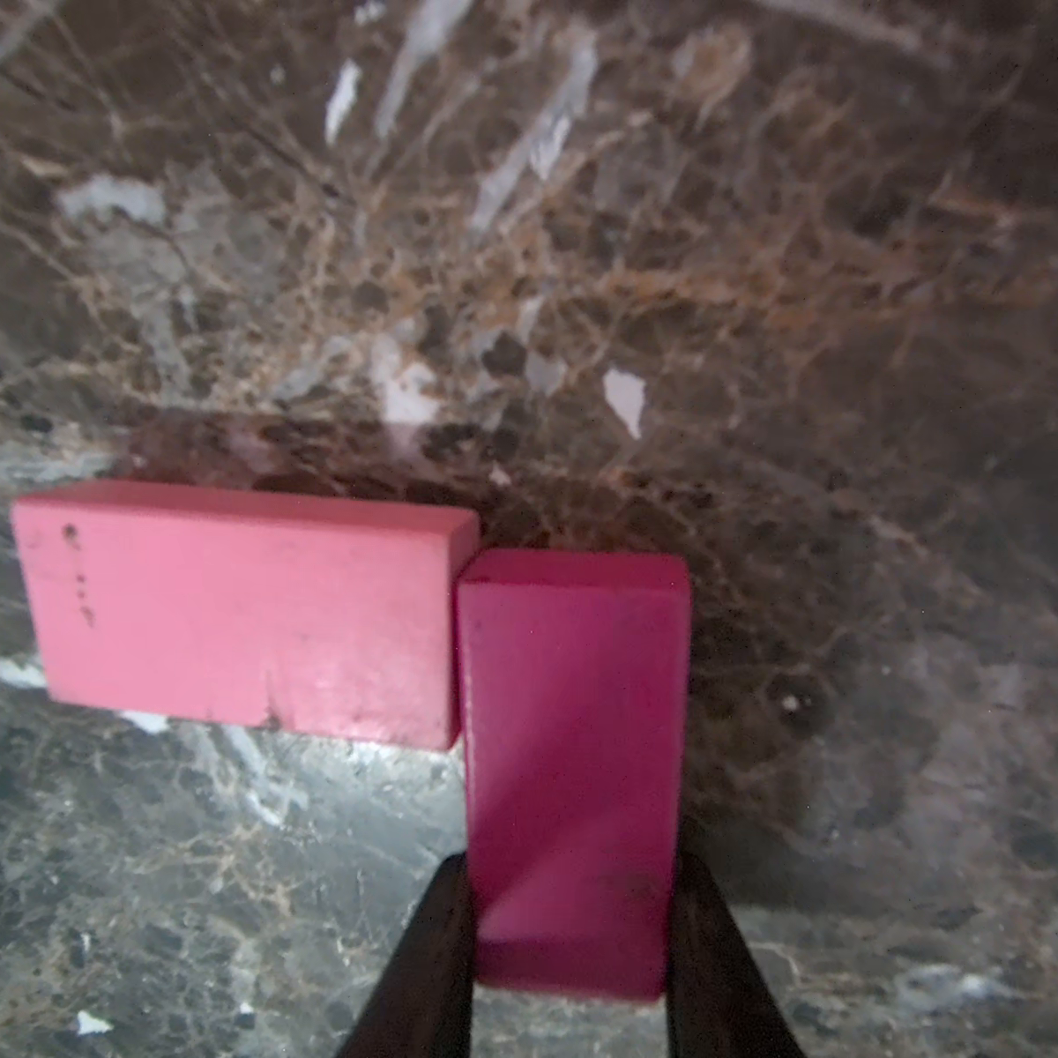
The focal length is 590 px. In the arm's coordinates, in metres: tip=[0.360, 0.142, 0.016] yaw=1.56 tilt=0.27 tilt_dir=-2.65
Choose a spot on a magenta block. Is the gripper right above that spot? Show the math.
Magenta block: at (570, 761)
Going straight down, the gripper lands at: (566, 882)
Gap right in the picture ~ 0.002 m
Gap up in the picture ~ 0.028 m
Picture right, in the arm's axes = (cos(yaw), sin(yaw)) = (cos(1.56), sin(1.56)) = (0.011, 1.000)
Picture up, in the arm's axes = (-sin(yaw), cos(yaw)) = (-1.000, 0.011)
Move = gap right * picture right + gap up * picture up = 0.002 * (0.011, 1.000) + 0.028 * (-1.000, 0.011) = (-0.028, 0.002) m
Target = tip + move = (0.360, 0.142) + (-0.028, 0.002) = (0.332, 0.144) m
Distance to move = sqrt((-0.028)**2 + 0.002**2) = 0.028 m
Lined up (within 0.02 m)? 0.028 >= 0.02, so no
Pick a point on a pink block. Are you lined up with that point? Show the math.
Pink block: at (246, 605)
Going straight down, the gripper lands at: (566, 882)
Gap right in the picture ~ -0.041 m
Gap up in the picture ~ 0.047 m
Picture right, in the arm's axes = (cos(yaw), sin(yaw)) = (cos(1.56), sin(1.56)) = (0.011, 1.000)
Picture up, in the arm's axes = (-sin(yaw), cos(yaw)) = (-1.000, 0.011)
Move = gap right * picture right + gap up * picture up = -0.041 * (0.011, 1.000) + 0.047 * (-1.000, 0.011) = (-0.047, -0.040) m
Target = tip + move = (0.360, 0.142) + (-0.047, -0.040) = (0.313, 0.102) m
Distance to move = sqrt((-0.047)**2 + (-0.040)**2) = 0.062 m
Lined up (within 0.02 m)? 0.062 >= 0.02, so no
